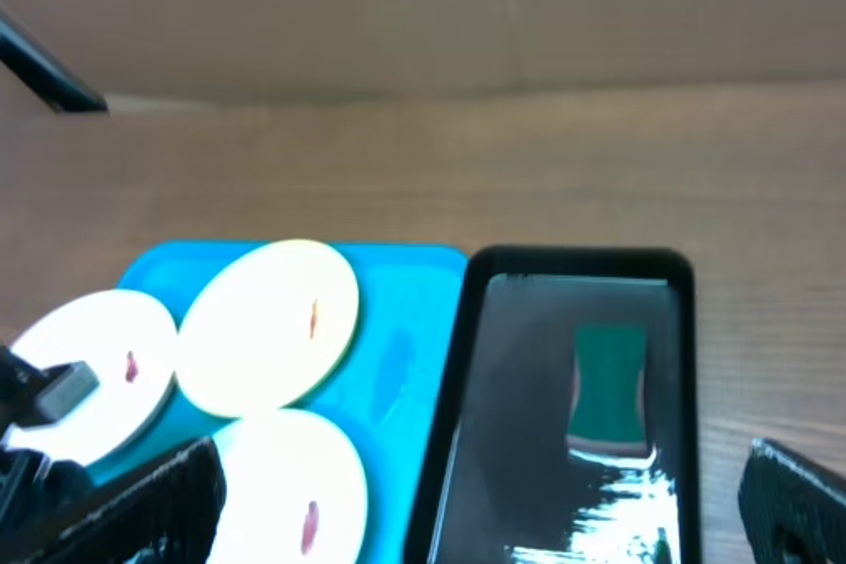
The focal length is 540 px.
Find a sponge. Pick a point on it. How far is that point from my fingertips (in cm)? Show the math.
Where the fingertips would meet: pixel (477, 466), depth ≈ 9.5 cm
Sponge: pixel (604, 434), depth ≈ 37.5 cm
Forward = object depth - fingertip depth = 37.5 - 9.5 = 28.0 cm
Right of the fingertips ≈ 8.7 cm
Down from the fingertips ≈ 8.1 cm
Straight-line distance = √(forward² + right² + down²) = √(28.0² + 8.7² + 8.1²) = 30.4 cm
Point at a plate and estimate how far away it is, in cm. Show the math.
Location: (267, 329)
Edge pixels: (193, 403), (340, 255)
Apparent span = √((340 - 193)² + (403 - 255)²) = 209 px
Actual span ≈ 18.7 cm
Distance = focal length · actual span / apparent span = 540 · 18.7 / 209 = 48.3 cm
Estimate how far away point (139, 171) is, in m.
0.738
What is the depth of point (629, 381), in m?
0.392
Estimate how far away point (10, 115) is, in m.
0.892
